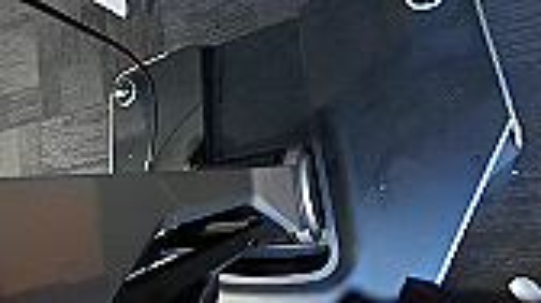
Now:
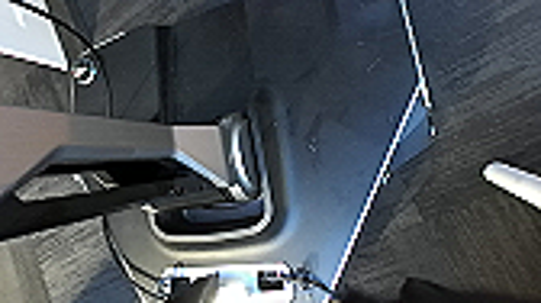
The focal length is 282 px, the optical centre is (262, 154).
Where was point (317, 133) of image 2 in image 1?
[387, 170]
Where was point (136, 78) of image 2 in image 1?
[180, 102]
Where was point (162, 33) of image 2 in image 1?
[207, 56]
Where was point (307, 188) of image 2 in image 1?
[377, 231]
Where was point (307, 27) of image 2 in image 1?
[373, 54]
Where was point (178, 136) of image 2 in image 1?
[256, 182]
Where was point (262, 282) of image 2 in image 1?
out of view
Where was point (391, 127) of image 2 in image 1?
[477, 165]
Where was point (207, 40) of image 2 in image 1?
[255, 63]
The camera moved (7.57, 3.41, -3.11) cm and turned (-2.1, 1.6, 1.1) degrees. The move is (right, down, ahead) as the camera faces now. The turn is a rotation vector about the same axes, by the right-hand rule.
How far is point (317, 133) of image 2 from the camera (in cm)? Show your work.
Same point in image 1: (387, 170)
Lens distortion: small
With the camera's turn undone = (387, 170) rotated by (2.1, -1.6, -1.1) degrees = (378, 157)
Disparity in x = 378 - 317 = 61 px
Pixels from centre = 378 - 262 = 116 px
Depth = (focal length * move right - pixels from centre * move ahead) / disparity = (282 * 7.57 - 116 * (-3.11)) / 61 = (2134.74 - (-360.76)) / 61 = 2495.5 / 61 = 40.9 cm
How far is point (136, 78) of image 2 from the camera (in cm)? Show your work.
Same point in image 1: (180, 102)
Lens distortion: small
With the camera's turn undone = (180, 102) rotated by (2.1, -1.6, -1.1) degrees = (170, 92)
Disparity in x = 170 - 136 = 34 px
Pixels from centre = 170 - 262 = -92 px
Depth = (focal length * move right - pixels from centre * move ahead) / disparity = (282 * 7.57 - (-92) * (-3.11)) / 34 = (2134.74 - 286.12) / 34 = 1848.62 / 34 = 54.4 cm
